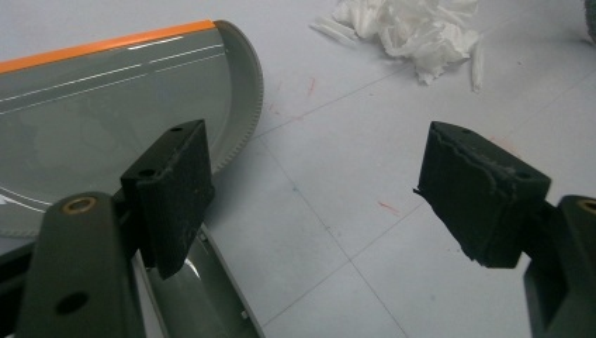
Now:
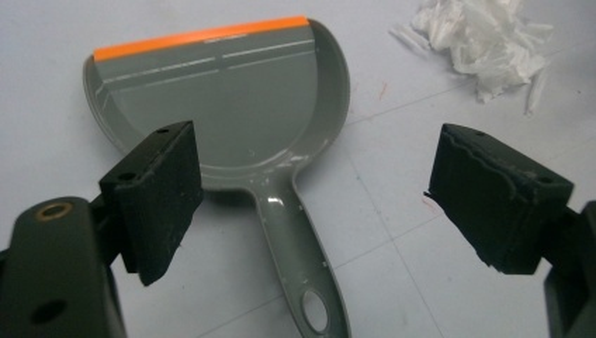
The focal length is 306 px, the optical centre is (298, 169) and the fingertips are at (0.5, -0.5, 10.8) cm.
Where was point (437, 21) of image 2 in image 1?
[359, 9]
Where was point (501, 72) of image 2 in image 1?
[436, 48]
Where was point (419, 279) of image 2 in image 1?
[394, 306]
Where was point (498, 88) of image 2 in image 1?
[438, 67]
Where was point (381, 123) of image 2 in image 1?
[315, 121]
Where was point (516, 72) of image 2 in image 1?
[452, 47]
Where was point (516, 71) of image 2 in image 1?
[452, 45]
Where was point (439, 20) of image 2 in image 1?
[360, 7]
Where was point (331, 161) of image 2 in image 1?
[257, 174]
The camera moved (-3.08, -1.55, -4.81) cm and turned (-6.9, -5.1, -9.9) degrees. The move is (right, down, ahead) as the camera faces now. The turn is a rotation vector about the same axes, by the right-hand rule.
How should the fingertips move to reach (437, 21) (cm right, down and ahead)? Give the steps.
Match in image 1: (359, 9)
Lens distortion: small
With the camera's turn undone = (359, 9) rotated by (6.9, 5.1, 9.9) degrees = (427, -29)
Shift in y = -29 − 21 = -50 px
Pixels from centre = -29 − 169 = -198 px
Depth = (focal length × move down − pixels from centre × move ahead) ÷ shift = (306 × (-1.55) − (-198) × (-4.81)) ÷ (-50) = (-474.3 − 952.38) ÷ (-50) = -1426.68 ÷ (-50) = 28.5 cm
Right of the camera ≈ 13.2 cm
Down from the camera ≈ -13.9 cm
Offset = (right, down, depth) − fingertips = (13.2, -13.9, 28.5) − (0.5, -0.5, 10.8) = (12.7, -13.4, 17.7) cm
Between the fingers? no
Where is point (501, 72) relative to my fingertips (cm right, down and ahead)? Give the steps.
Match in image 1: (436, 48)
Lens distortion: small
With the camera's turn undone = (436, 48) rotated by (6.9, 5.1, 9.9) degrees = (503, 27)
Shift in y = 27 − 72 = -45 px
Pixels from centre = 27 − 169 = -142 px
Depth = (focal length × move down − pixels from centre × move ahead) ÷ shift = (306 × (-1.55) − (-142) × (-4.81)) ÷ (-45) = (-474.3 − 683.02) ÷ (-45) = -1157.32 ÷ (-45) = 25.7 cm
Right of the camera ≈ 17.2 cm
Down from the camera ≈ -8.2 cm
Offset = (right, down, depth) − fingertips = (17.2, -8.2, 25.7) − (0.5, -0.5, 10.8) = (16.7, -7.7, 14.9) cm
Between the fingers? no
